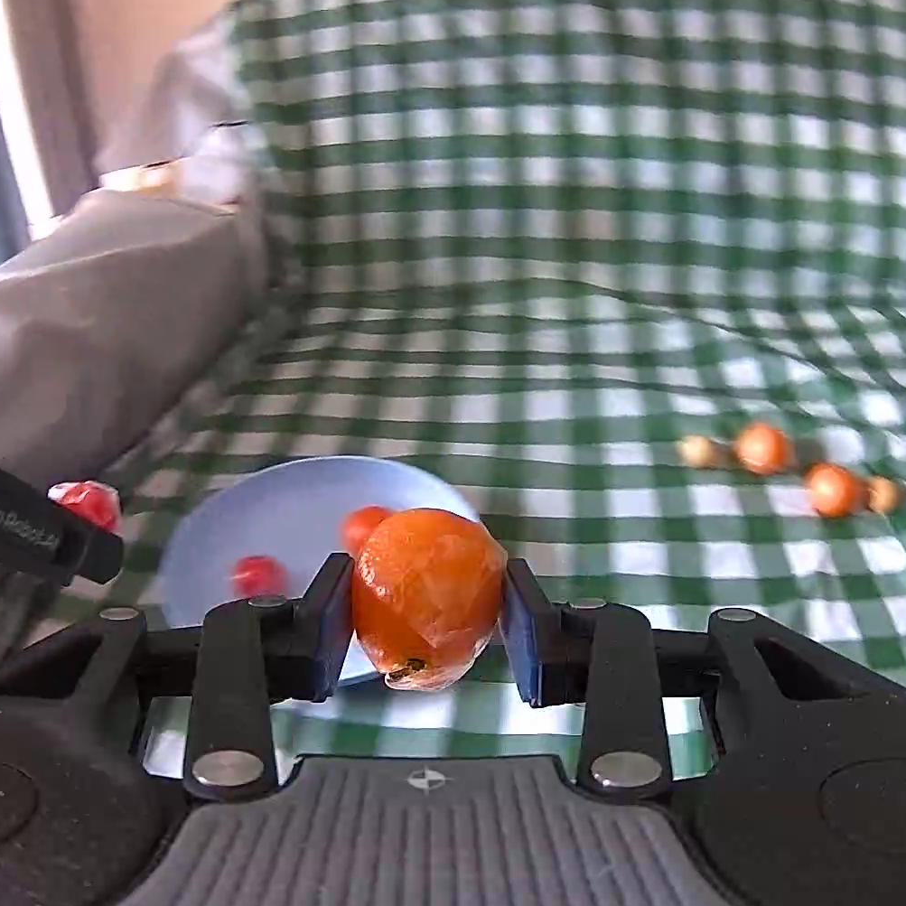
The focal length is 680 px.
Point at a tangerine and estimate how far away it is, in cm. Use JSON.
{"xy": [428, 600], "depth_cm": 12.3}
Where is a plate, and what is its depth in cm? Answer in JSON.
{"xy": [220, 532], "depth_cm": 43.4}
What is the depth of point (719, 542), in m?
0.41
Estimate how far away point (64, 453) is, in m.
0.44
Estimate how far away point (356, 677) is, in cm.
32.7
